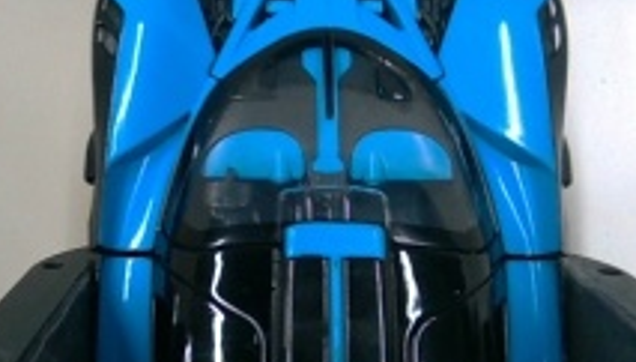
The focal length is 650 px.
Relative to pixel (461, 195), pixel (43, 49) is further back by 96 mm.
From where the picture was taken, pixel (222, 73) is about 90 mm away.
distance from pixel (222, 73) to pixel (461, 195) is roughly 36 mm
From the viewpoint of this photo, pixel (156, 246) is 84 mm away.
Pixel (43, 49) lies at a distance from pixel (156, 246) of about 123 mm.
